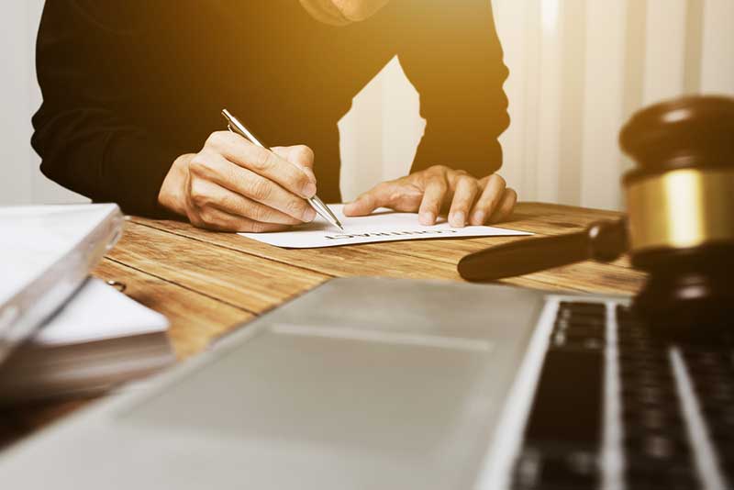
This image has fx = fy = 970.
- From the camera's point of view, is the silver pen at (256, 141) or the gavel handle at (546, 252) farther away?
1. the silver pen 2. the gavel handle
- 1.
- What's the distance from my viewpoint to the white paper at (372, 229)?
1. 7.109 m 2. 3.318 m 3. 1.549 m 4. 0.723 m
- 4.
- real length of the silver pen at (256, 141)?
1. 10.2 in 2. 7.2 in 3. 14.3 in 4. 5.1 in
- 4.
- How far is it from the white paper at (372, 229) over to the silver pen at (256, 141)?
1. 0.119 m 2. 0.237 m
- 1.
